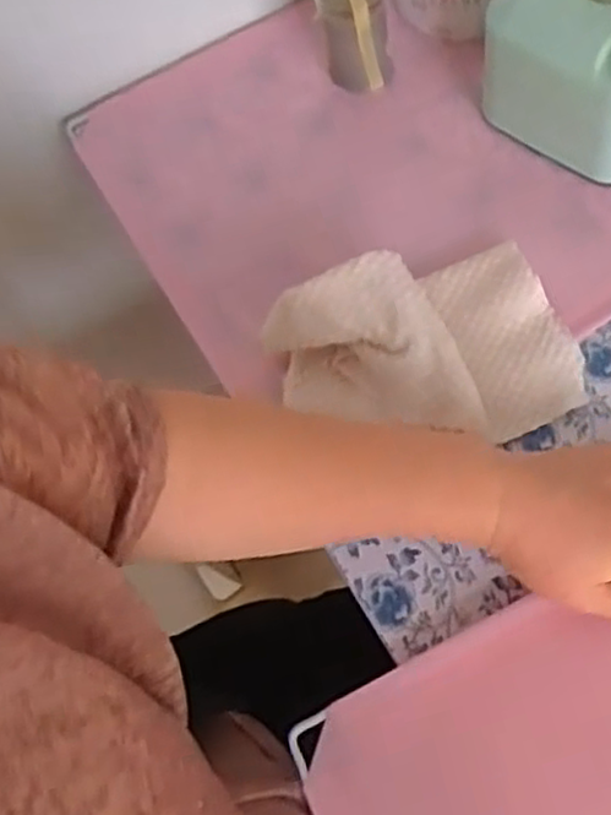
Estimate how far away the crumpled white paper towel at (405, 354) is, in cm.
47.2
